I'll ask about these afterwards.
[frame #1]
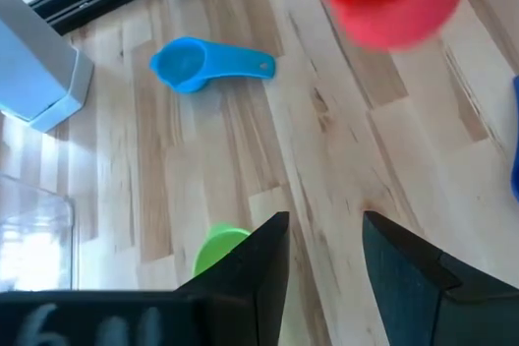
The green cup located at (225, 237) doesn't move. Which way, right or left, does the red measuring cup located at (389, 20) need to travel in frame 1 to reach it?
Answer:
left
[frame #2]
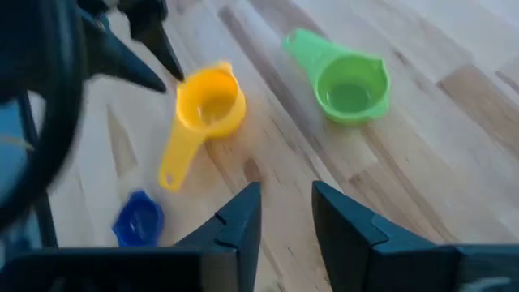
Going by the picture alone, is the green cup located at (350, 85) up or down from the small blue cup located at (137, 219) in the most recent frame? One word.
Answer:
up
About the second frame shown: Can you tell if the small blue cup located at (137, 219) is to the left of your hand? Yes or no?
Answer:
yes
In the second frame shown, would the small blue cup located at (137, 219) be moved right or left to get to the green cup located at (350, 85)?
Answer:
right
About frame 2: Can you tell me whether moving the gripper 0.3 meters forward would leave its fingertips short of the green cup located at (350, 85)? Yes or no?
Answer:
no
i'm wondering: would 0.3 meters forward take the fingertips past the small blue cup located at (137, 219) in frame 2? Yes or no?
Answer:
yes
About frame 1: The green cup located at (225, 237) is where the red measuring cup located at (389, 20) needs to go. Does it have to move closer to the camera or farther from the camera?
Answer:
farther
